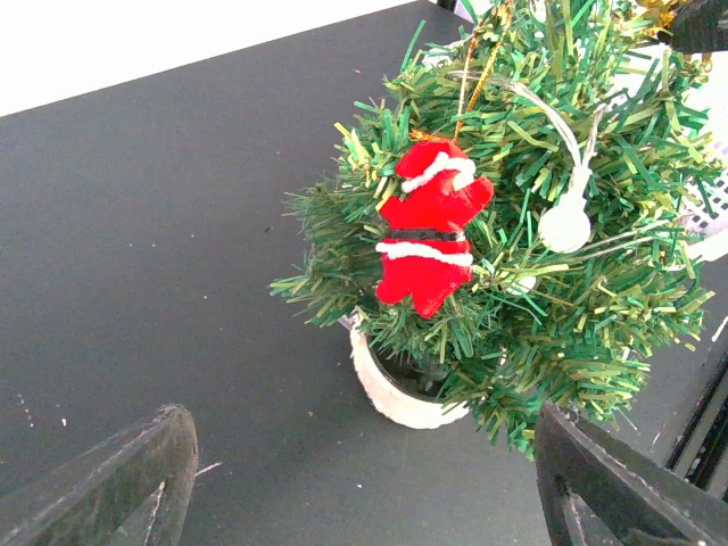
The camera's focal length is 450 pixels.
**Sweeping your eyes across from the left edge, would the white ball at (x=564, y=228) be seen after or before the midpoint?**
after

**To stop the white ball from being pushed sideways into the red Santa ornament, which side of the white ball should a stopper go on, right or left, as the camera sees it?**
left

